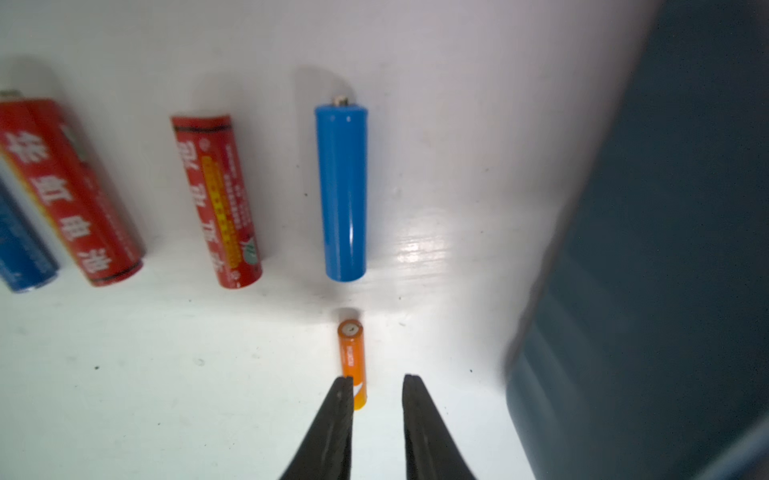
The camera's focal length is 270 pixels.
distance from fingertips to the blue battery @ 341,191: 6.7 centimetres
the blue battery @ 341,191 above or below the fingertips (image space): above
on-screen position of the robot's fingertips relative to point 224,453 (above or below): above
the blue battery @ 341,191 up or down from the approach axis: up
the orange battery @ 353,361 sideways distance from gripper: left 1.2 centimetres
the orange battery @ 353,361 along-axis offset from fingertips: 1.6 centimetres
